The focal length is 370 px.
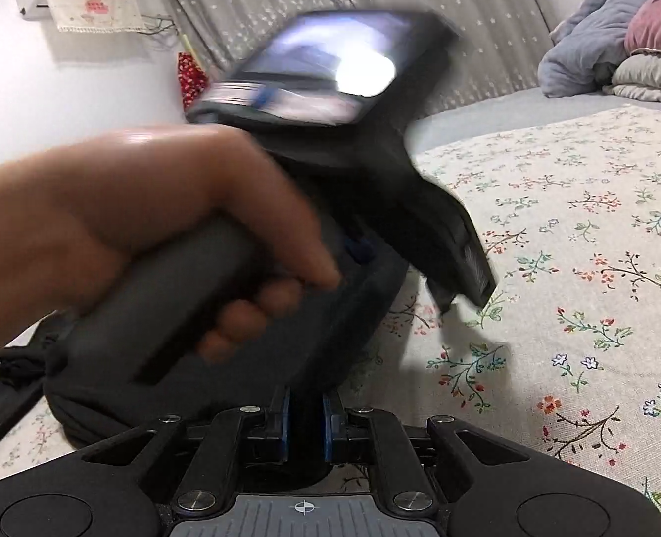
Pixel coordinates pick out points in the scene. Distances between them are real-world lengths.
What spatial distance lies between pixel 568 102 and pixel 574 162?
1.826ft

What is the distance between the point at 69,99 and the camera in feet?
4.662

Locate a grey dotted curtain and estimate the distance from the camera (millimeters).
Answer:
(285, 0), 1970 millimeters

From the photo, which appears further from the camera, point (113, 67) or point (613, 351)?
point (113, 67)

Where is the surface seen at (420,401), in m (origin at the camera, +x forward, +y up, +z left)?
(0.153, -0.058, -0.041)

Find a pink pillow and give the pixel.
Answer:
(641, 45)

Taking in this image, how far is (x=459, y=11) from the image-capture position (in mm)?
1802

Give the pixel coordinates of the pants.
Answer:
(354, 337)

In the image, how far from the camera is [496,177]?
1.177 feet

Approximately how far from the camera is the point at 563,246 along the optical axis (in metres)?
0.203

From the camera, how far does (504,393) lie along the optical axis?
13.4 cm

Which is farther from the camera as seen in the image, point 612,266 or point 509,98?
point 509,98

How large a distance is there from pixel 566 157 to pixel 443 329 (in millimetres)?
297

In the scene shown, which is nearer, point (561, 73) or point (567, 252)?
point (567, 252)

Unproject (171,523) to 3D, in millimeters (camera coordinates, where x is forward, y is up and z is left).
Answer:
(46, -41, 26)

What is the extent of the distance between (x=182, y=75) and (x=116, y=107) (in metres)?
0.611

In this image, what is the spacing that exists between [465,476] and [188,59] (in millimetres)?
2758

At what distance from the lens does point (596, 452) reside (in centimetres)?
9.0

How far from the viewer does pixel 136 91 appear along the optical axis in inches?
74.27

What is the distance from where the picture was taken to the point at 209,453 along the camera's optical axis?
6.8 centimetres
